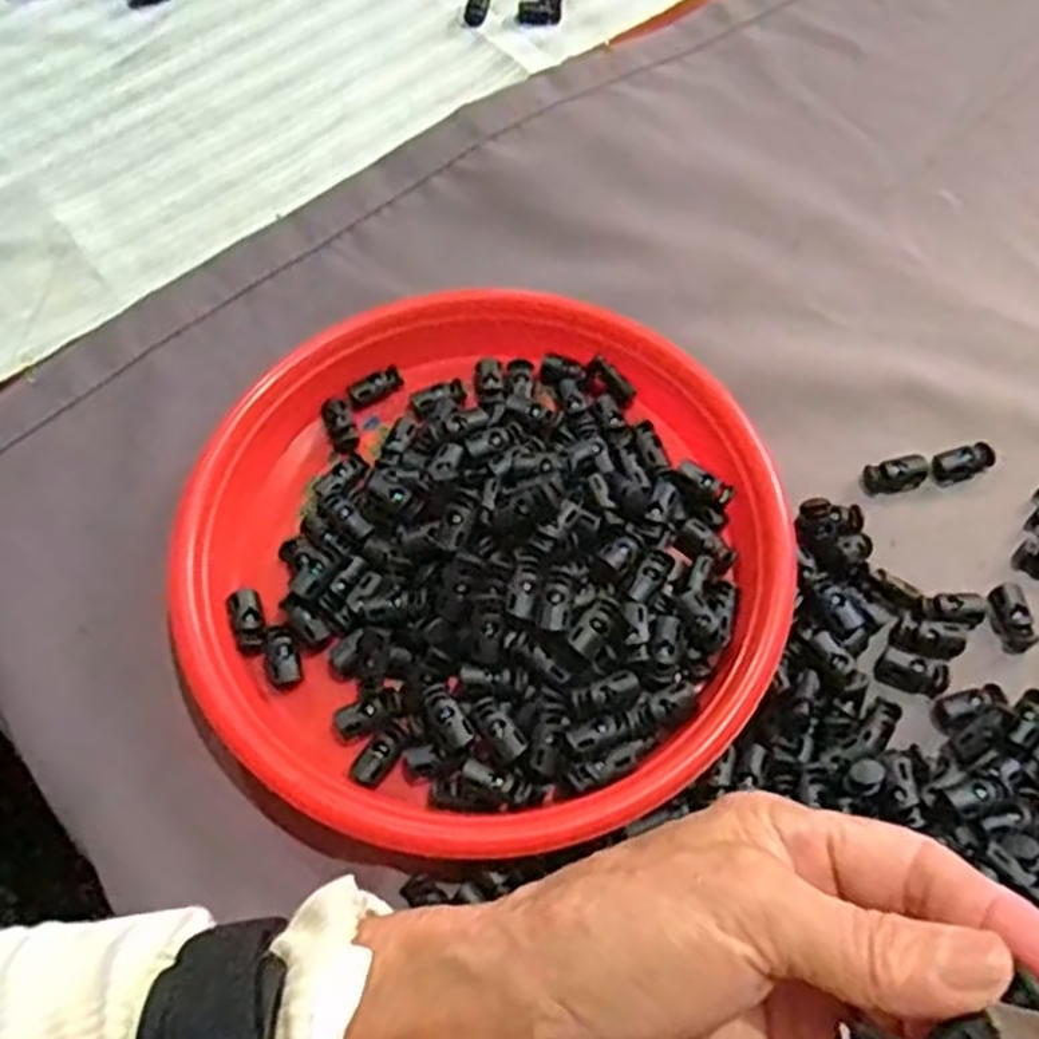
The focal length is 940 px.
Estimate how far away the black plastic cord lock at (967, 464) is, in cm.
43.8
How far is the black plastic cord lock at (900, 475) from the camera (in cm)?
43.5
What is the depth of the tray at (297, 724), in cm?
41.1
